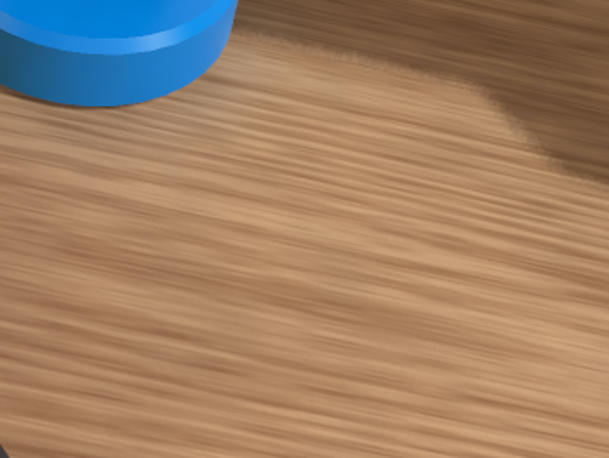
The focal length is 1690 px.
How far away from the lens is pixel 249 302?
0.589 meters

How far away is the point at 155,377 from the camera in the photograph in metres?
0.561

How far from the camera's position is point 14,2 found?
61.2cm

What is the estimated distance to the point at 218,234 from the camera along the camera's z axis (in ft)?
1.990

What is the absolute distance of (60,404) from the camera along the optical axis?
1.793 ft

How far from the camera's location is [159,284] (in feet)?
1.924
